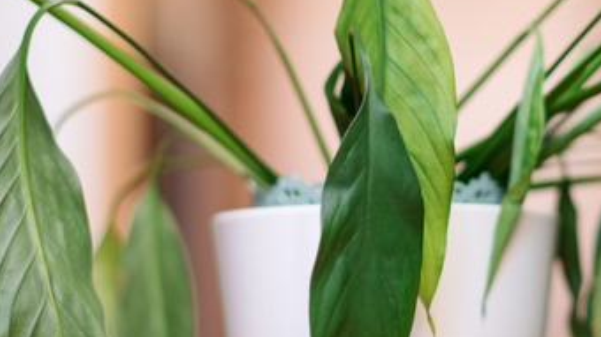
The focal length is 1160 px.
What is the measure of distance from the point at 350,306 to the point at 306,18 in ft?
9.39

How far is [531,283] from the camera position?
633 millimetres

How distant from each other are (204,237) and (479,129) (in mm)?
867

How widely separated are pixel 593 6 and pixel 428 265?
111 inches

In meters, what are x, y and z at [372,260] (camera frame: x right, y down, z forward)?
(0.03, 0.04, 0.49)

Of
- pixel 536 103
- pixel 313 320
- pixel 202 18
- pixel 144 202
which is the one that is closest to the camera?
pixel 313 320

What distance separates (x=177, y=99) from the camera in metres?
0.67

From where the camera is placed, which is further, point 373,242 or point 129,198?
point 129,198

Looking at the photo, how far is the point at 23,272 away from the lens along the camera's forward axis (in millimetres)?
554

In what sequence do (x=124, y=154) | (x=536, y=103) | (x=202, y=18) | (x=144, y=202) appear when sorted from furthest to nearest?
(x=202, y=18)
(x=124, y=154)
(x=144, y=202)
(x=536, y=103)

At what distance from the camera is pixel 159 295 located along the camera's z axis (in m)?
0.76

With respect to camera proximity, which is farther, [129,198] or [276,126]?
[276,126]

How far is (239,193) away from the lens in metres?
3.16

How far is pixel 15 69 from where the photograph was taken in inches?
22.8

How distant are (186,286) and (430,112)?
0.29m

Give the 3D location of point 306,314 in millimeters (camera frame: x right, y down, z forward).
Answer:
(3, 77, 608)

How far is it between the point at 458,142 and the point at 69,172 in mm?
2888

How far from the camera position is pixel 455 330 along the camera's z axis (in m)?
0.60

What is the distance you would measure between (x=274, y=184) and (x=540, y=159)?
0.51ft

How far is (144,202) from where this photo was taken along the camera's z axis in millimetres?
776

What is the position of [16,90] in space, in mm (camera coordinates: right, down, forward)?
(-139, -38, 576)

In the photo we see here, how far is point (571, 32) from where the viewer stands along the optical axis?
316 cm

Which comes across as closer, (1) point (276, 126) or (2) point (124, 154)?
(2) point (124, 154)
